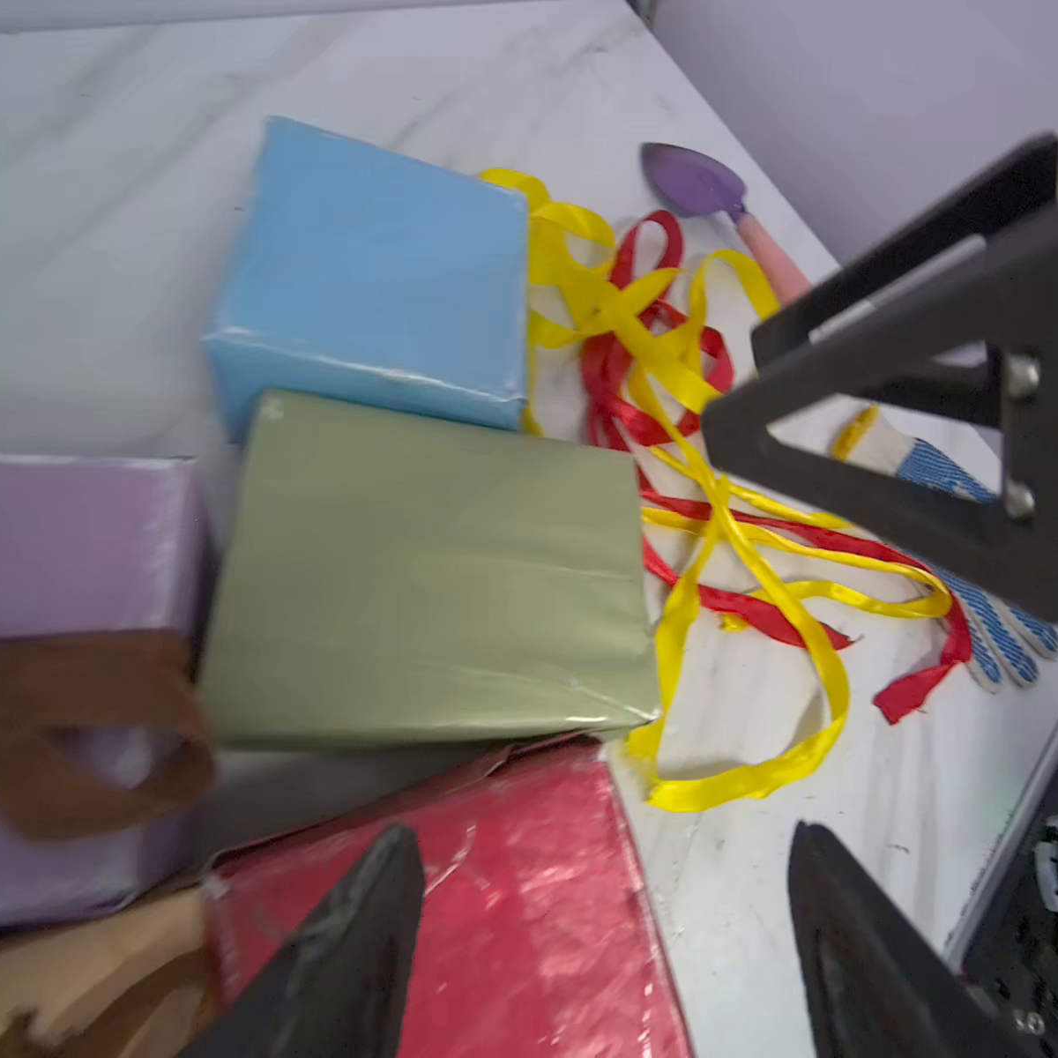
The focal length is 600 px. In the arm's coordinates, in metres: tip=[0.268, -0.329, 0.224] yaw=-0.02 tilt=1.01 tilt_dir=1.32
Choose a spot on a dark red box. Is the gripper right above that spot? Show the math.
Dark red box: at (538, 964)
Where the gripper would land: (487, 862)
Error right in the image ≈ 0.021 m
Error up in the image ≈ -0.028 m
Image right, in the arm's axes = (cos(yaw), sin(yaw)) = (cos(-0.02), sin(-0.02)) = (1.000, -0.020)
Image up, in the arm's axes = (-sin(yaw), cos(yaw)) = (0.020, 1.000)
Move = error right × image right + error up × image up = 0.021 × (1.000, -0.020) + (-0.028) × (0.020, 1.000) = (0.020, -0.028) m
Target = tip + move = (0.268, -0.329) + (0.020, -0.028) = (0.288, -0.357) m
Distance to move = √(0.020² + (-0.028)²) = 0.034 m
Lined up (within 0.02 m)? 0.034 ≥ 0.02, so no
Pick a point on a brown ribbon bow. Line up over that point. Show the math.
Brown ribbon bow: at (3, 692)
Where the gripper would land: (487, 862)
Error right in the image ≈ -0.142 m
Error up in the image ≈ 0.039 m
Image right, in the arm's axes = (cos(yaw), sin(yaw)) = (cos(-0.02), sin(-0.02)) = (1.000, -0.020)
Image up, in the arm's axes = (-sin(yaw), cos(yaw)) = (0.020, 1.000)
Move = error right × image right + error up × image up = -0.142 × (1.000, -0.020) + 0.039 × (0.020, 1.000) = (-0.141, 0.042) m
Target = tip + move = (0.268, -0.329) + (-0.141, 0.042) = (0.127, -0.287) m
Distance to move = √((-0.141)² + 0.042²) = 0.147 m
Already lined up (within 0.02 m)? 0.147 ≥ 0.02, so no
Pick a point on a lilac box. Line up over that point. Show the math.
Lilac box: at (68, 545)
Where the gripper would land: (487, 862)
Error right in the image ≈ -0.145 m
Error up in the image ≈ 0.085 m
Image right, in the arm's axes = (cos(yaw), sin(yaw)) = (cos(-0.02), sin(-0.02)) = (1.000, -0.020)
Image up, in the arm's axes = (-sin(yaw), cos(yaw)) = (0.020, 1.000)
Move = error right × image right + error up × image up = -0.145 × (1.000, -0.020) + 0.085 × (0.020, 1.000) = (-0.143, 0.088) m
Target = tip + move = (0.268, -0.329) + (-0.143, 0.088) = (0.125, -0.241) m
Distance to move = √((-0.143)² + 0.088²) = 0.168 m
Already lined up (within 0.02 m)? 0.168 ≥ 0.02, so no
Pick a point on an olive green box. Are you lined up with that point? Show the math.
Olive green box: at (432, 604)
Where the gripper would land: (487, 862)
Error right in the image ≈ -0.029 m
Error up in the image ≈ 0.086 m
Image right, in the arm's axes = (cos(yaw), sin(yaw)) = (cos(-0.02), sin(-0.02)) = (1.000, -0.020)
Image up, in the arm's axes = (-sin(yaw), cos(yaw)) = (0.020, 1.000)
Move = error right × image right + error up × image up = -0.029 × (1.000, -0.020) + 0.086 × (0.020, 1.000) = (-0.027, 0.087) m
Target = tip + move = (0.268, -0.329) + (-0.027, 0.087) = (0.241, -0.242) m
Distance to move = √((-0.027)² + 0.087²) = 0.091 m
Lined up (within 0.02 m)? 0.091 ≥ 0.02, so no
